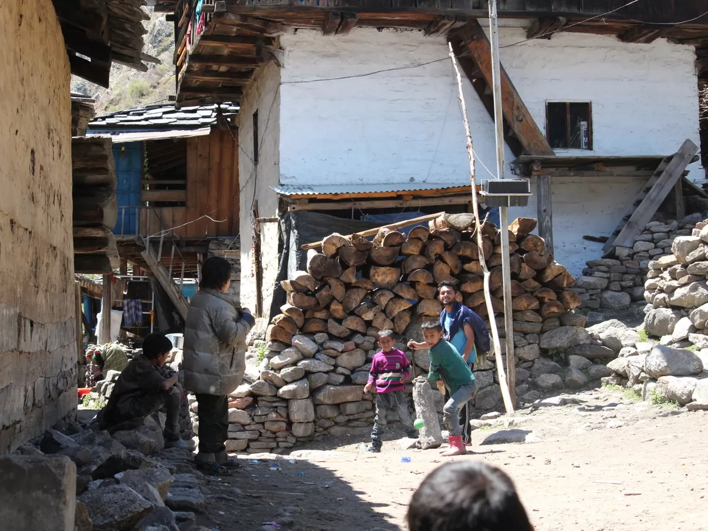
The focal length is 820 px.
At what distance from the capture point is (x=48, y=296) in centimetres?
596

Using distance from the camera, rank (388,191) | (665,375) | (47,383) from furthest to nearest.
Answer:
(388,191), (665,375), (47,383)

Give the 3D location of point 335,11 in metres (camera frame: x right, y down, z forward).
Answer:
(-0.29, -3.89, 12.58)

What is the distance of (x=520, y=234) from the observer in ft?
35.5

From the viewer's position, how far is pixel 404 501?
5537 mm

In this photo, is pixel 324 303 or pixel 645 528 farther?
pixel 324 303

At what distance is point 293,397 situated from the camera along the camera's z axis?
416 inches

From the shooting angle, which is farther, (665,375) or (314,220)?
(314,220)

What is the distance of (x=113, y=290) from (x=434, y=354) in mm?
18104

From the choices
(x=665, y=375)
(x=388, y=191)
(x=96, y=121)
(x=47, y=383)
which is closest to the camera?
(x=47, y=383)

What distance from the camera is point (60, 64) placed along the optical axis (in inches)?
279

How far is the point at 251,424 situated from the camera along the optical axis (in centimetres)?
1063

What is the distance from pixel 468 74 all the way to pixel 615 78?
2.80 metres

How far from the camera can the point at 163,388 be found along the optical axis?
623 centimetres

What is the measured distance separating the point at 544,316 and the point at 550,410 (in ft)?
5.97

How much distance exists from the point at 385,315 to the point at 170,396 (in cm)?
445

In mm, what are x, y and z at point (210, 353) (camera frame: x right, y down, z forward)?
(-1012, 618, 5802)

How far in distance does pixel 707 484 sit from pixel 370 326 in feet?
19.0

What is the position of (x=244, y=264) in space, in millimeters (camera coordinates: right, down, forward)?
(-2163, -17, 16308)

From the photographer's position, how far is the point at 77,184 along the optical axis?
8.17 meters

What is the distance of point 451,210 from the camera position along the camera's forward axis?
1304 cm

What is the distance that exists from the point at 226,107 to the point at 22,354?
13.9 metres

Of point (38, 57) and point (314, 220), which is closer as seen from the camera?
point (38, 57)
